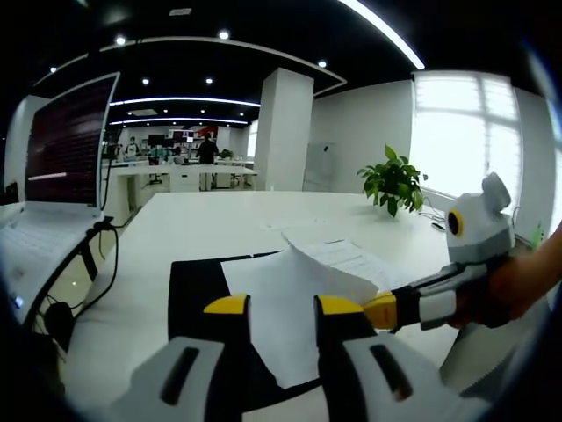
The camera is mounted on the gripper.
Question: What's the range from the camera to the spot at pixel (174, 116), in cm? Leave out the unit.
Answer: 530.9

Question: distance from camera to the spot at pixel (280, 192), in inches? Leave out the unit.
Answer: 47.4

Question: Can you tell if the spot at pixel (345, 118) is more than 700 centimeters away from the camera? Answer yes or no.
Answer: No.

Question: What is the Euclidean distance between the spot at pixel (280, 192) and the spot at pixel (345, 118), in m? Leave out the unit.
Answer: 2.870

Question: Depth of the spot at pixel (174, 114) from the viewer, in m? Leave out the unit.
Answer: 5.279

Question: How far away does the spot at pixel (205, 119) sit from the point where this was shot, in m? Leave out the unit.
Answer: 5.957

